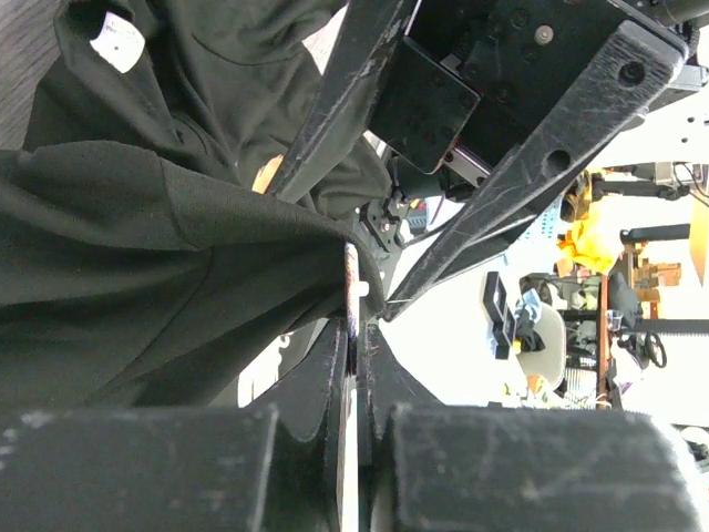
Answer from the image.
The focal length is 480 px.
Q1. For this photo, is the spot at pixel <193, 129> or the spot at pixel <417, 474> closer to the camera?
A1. the spot at pixel <417, 474>

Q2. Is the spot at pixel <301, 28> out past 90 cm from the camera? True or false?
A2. false

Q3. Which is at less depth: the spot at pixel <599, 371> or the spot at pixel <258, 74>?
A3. the spot at pixel <258, 74>

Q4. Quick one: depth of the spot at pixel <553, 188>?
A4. about 18.1 cm

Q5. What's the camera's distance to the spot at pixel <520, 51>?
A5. about 16.9 cm

